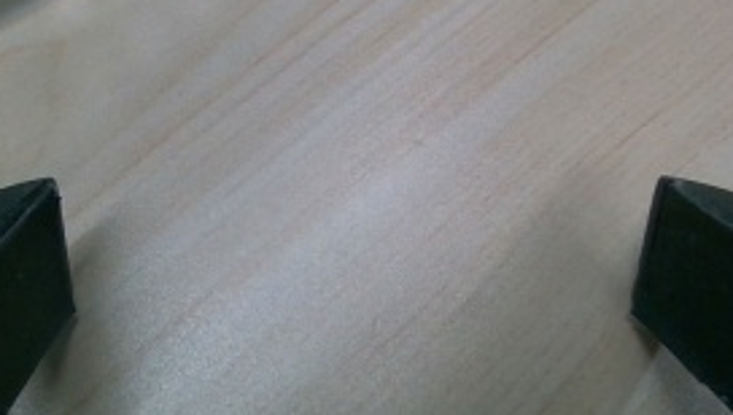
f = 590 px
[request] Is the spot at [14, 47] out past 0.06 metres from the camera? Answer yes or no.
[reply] Yes.
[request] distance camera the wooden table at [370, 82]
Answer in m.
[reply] 0.116
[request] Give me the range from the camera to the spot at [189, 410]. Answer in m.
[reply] 0.090
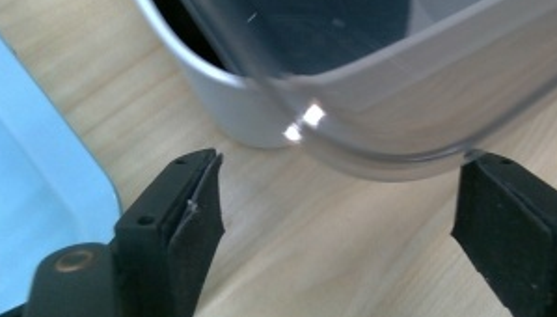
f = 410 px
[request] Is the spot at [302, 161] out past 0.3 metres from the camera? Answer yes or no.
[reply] No.
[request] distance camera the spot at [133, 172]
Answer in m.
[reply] 0.171
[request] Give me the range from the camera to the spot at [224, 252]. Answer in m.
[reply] 0.165
